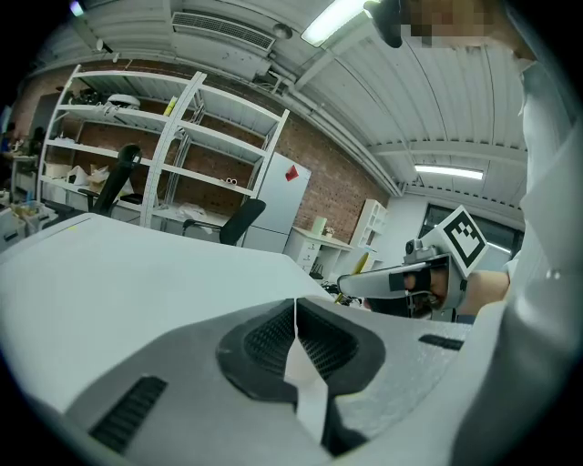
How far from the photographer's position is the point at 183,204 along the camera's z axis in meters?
1.340

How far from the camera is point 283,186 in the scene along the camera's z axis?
1504 millimetres

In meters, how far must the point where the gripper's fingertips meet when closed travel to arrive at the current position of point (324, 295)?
0.329

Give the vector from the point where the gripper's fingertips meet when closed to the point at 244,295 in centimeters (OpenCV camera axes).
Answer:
(-11.4, 9.2, 17.3)

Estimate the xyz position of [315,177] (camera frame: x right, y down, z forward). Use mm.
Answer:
(419, -951, 2341)

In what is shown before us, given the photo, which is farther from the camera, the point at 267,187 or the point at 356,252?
the point at 356,252

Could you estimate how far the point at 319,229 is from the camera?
2.313 metres

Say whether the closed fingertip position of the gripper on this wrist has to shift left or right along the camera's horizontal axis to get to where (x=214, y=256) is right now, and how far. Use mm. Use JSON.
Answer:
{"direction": "left", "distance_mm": 242}

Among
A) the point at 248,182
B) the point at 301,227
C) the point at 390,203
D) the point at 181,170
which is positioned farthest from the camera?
the point at 390,203

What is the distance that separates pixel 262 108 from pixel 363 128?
1.967 meters

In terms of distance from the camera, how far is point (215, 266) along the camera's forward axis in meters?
0.339

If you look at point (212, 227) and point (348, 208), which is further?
point (348, 208)

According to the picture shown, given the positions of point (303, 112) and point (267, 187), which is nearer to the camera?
point (267, 187)

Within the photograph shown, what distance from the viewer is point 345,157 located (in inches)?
98.75

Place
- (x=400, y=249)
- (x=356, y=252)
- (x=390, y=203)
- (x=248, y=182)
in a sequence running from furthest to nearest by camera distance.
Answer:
(x=390, y=203) → (x=400, y=249) → (x=356, y=252) → (x=248, y=182)

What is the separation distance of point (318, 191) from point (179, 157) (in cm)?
219.2

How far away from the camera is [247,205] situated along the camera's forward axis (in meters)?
1.071

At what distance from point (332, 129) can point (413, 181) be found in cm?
253.6

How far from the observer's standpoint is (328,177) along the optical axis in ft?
8.093

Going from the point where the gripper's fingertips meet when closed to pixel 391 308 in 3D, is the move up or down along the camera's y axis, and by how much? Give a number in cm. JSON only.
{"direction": "down", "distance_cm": 4.8}

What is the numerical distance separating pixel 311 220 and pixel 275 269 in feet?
7.181

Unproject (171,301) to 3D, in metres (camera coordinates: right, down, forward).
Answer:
(-0.211, 0.126, 0.180)

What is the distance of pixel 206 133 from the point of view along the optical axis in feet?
3.194

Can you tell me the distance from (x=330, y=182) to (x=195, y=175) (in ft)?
7.252

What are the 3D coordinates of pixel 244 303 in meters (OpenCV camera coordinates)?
(-0.099, 0.153, 0.259)

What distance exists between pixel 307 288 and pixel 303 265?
1.789 meters

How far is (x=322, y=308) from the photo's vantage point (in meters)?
0.081
